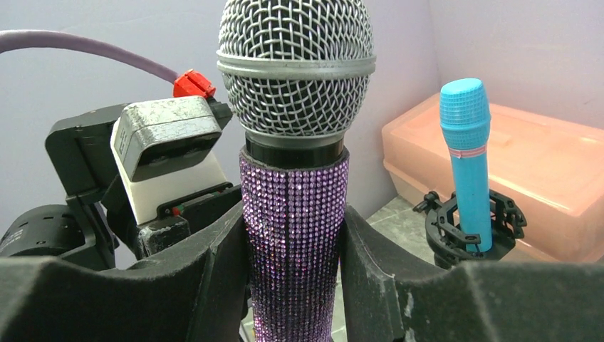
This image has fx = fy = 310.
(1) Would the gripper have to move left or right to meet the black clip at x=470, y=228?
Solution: From the hand's current position, the black clip at x=470, y=228 is to the right.
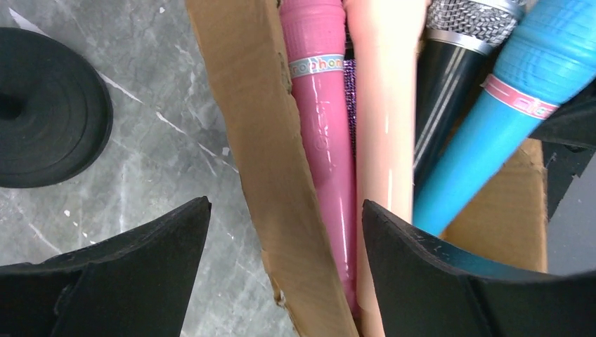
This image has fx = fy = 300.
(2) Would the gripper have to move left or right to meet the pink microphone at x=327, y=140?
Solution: From the hand's current position, the pink microphone at x=327, y=140 is to the right.
